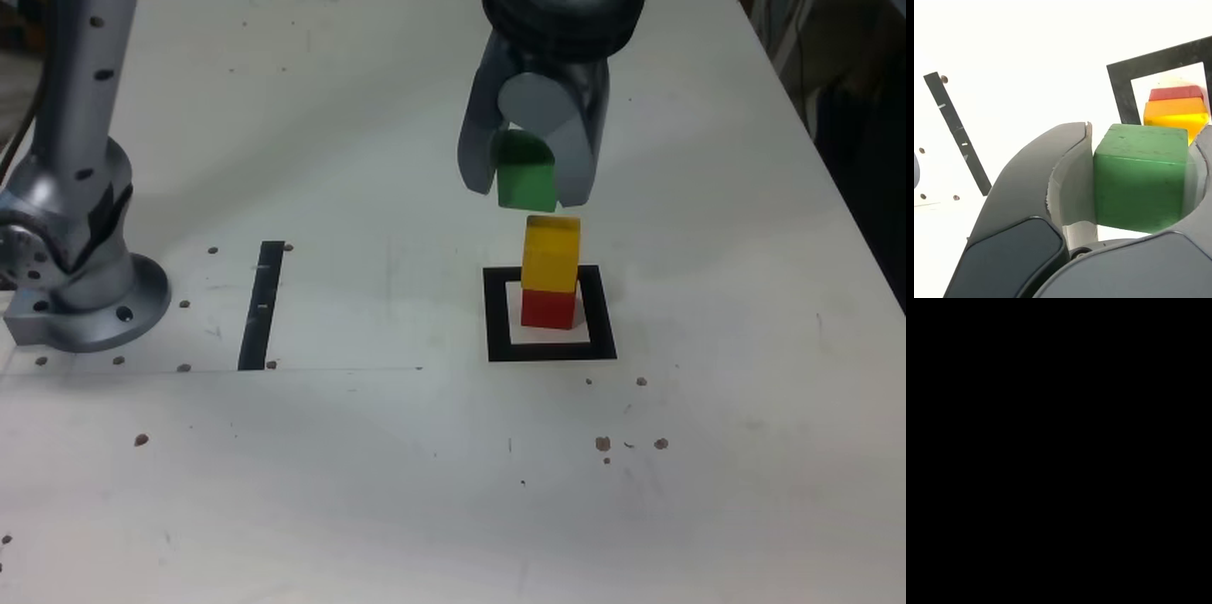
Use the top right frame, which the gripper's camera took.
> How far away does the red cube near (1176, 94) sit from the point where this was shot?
0.223 metres.
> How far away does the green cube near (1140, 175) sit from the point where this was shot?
0.107 metres.
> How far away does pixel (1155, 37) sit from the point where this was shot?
0.232 metres.
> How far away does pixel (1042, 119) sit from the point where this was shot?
0.295 metres.
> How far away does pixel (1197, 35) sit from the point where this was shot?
0.221 metres.
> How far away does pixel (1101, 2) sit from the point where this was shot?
0.235 metres.
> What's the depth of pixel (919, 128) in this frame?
0.350 metres.
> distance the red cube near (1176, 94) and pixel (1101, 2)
0.098 metres.
